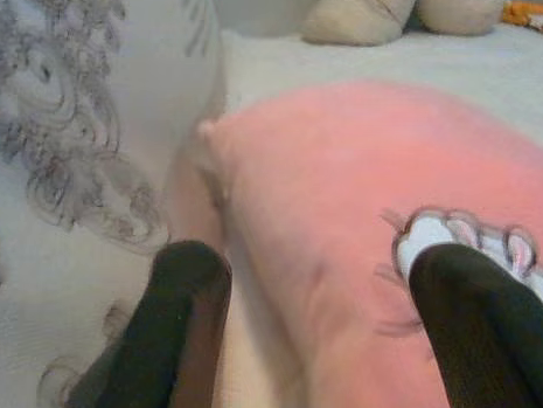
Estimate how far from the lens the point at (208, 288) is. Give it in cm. I'd say 8.5 cm.
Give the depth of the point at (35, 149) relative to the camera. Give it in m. It's roughly 0.213 m from the lens.
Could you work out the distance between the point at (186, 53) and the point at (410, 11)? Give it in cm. 72.9 cm or so.
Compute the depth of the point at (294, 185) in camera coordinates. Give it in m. 0.310 m.
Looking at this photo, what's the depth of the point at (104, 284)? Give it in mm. It's about 224 mm away.
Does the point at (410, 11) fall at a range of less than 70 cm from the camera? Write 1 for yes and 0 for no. 0
